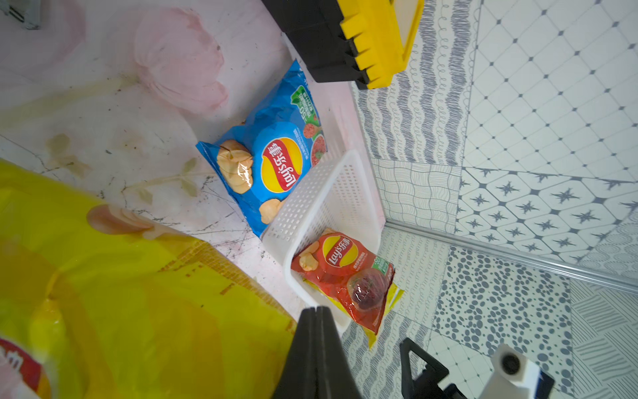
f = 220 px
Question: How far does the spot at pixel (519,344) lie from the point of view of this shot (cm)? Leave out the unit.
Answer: 68.0

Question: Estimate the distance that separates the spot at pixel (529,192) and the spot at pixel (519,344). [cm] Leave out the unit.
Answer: 44.2

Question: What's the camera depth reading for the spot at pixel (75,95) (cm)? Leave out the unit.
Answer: 20.3

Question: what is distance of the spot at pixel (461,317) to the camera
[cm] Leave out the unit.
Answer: 77.3

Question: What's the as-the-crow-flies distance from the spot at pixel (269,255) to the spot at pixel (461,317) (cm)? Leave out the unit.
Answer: 73.9

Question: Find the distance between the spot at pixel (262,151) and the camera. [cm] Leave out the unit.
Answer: 29.6

